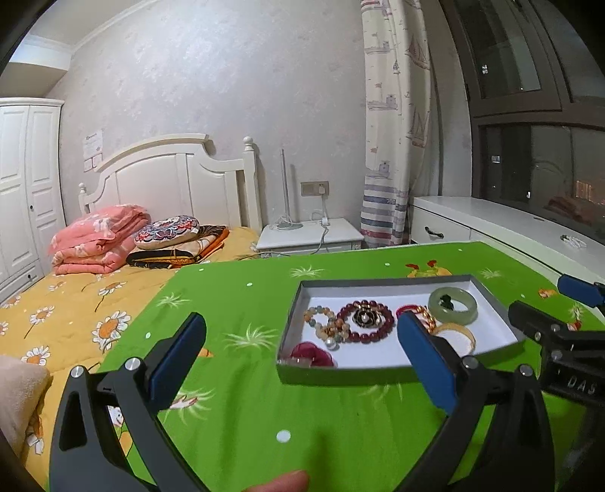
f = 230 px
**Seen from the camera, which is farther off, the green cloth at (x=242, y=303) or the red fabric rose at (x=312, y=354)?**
the green cloth

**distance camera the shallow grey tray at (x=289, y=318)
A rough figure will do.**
approximately 0.3 m

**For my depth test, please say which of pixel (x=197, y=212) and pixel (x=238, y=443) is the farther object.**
pixel (x=197, y=212)

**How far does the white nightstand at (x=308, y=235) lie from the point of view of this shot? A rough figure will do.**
approximately 1.2 m

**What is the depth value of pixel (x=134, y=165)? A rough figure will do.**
approximately 1.2 m

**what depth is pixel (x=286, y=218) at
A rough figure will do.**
approximately 1.5 m

